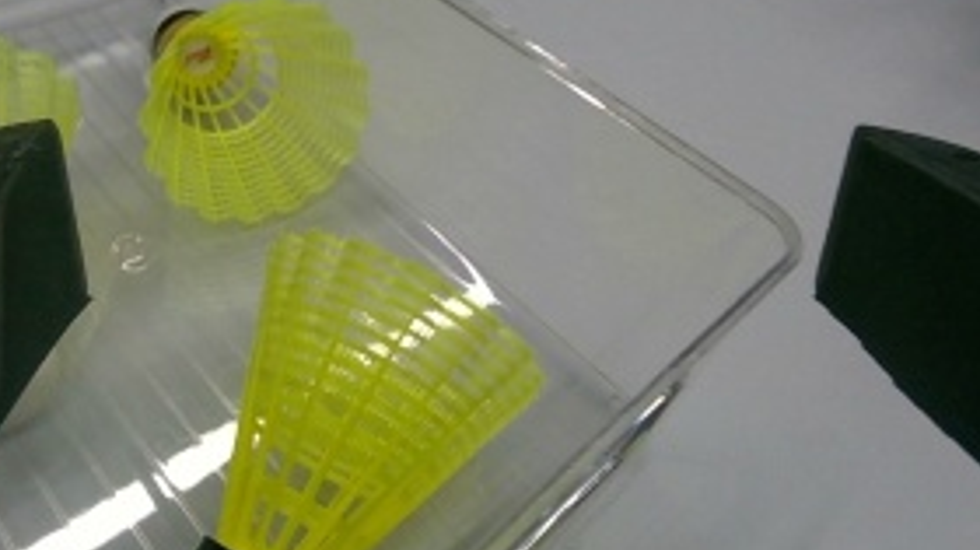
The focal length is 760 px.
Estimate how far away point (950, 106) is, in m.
0.33
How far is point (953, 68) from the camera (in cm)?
35.9
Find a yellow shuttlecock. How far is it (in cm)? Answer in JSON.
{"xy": [257, 106], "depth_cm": 23.0}
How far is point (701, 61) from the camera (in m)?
0.33
